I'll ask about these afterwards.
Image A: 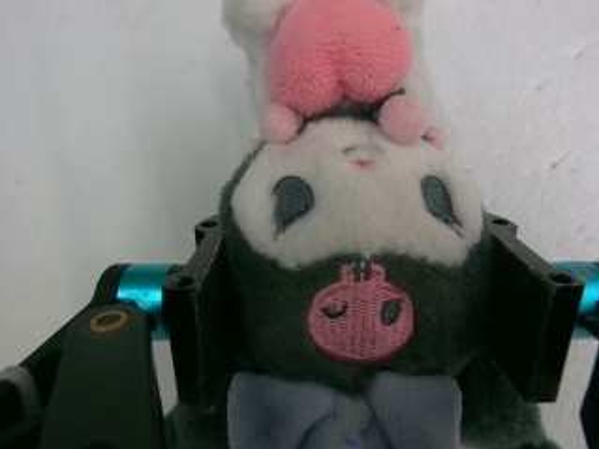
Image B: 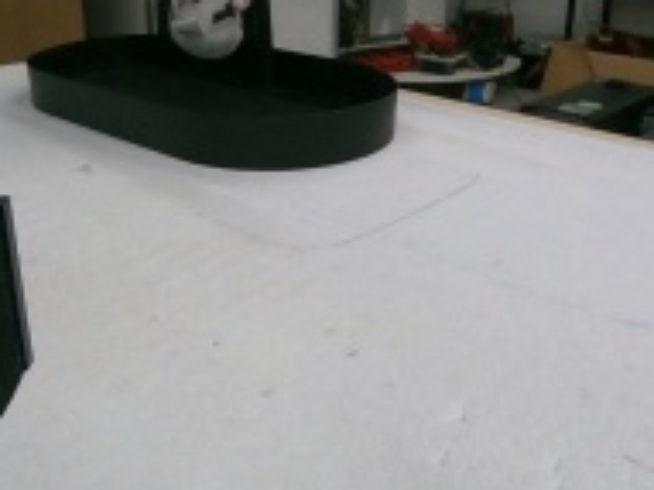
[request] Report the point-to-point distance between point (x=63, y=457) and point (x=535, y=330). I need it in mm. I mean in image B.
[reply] 154 millimetres
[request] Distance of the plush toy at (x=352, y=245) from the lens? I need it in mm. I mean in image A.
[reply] 61 millimetres
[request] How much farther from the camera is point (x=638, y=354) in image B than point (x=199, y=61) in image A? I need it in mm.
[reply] 96 millimetres
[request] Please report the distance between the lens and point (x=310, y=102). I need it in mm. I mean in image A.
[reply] 70 millimetres
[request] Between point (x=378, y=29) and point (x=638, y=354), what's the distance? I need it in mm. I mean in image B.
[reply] 3068 millimetres
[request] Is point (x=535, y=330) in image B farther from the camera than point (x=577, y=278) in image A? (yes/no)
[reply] yes
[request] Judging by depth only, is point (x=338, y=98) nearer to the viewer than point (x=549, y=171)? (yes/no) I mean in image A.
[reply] yes
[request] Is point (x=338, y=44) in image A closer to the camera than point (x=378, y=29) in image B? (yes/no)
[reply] yes
